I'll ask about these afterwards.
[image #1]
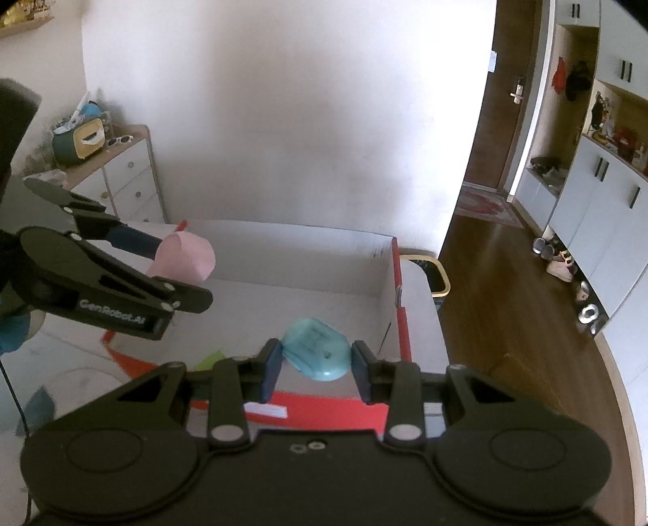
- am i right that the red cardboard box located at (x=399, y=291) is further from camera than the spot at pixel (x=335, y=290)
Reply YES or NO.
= NO
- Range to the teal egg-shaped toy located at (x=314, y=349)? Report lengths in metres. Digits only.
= 0.139
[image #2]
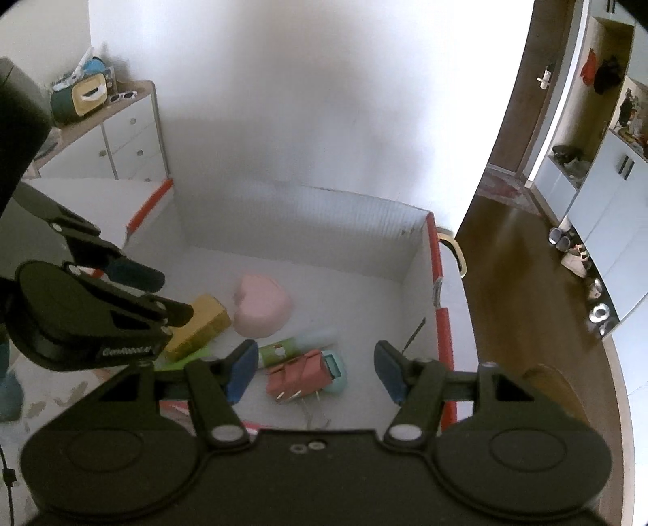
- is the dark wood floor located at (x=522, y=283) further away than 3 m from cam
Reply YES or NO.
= NO
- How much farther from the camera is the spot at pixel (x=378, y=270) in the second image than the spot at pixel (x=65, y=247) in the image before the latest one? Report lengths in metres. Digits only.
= 0.243
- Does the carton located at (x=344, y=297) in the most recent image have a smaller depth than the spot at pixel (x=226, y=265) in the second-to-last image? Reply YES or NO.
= YES
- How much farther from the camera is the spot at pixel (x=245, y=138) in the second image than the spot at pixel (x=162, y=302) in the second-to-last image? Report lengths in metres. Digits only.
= 0.889
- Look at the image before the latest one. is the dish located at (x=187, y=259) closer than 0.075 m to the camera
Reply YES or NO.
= NO
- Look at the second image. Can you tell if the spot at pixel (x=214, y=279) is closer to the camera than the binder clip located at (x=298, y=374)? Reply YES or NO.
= NO
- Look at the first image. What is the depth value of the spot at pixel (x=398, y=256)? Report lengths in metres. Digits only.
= 0.335
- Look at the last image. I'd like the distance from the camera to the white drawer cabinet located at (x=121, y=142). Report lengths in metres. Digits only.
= 0.802
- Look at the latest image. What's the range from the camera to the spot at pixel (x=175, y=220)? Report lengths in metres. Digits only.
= 0.312
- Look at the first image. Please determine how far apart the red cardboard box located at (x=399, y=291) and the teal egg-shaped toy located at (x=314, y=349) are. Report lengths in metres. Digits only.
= 0.181
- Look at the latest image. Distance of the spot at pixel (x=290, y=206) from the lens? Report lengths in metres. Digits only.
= 0.300
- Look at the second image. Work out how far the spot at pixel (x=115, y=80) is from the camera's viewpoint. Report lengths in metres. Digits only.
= 0.775
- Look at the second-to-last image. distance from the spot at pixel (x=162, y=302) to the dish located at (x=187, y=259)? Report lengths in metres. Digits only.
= 0.063
